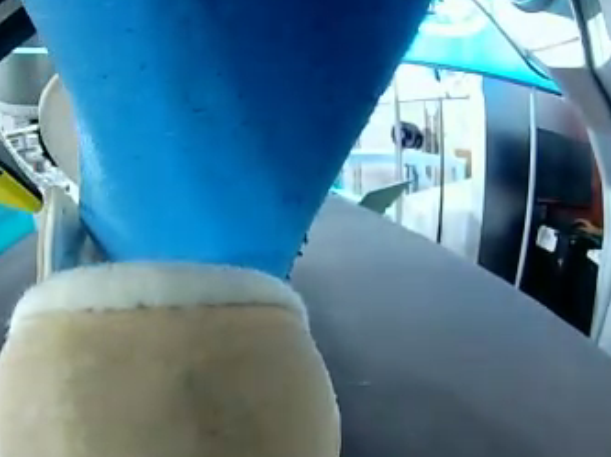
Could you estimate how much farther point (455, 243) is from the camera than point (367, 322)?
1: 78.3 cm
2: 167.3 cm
2
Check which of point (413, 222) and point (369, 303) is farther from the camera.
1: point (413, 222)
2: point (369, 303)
1
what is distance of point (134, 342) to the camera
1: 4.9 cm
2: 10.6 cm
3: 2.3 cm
1
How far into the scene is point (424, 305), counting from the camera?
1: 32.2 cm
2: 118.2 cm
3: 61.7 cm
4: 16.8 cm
1
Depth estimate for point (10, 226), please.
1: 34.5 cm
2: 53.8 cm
2
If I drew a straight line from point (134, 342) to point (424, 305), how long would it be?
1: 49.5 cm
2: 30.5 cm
2
